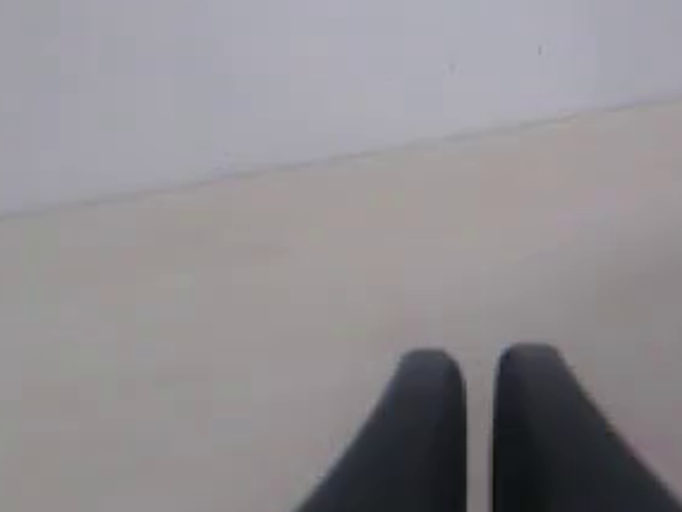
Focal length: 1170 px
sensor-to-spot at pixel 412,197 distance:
647 mm
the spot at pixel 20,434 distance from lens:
524 mm
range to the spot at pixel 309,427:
486 mm
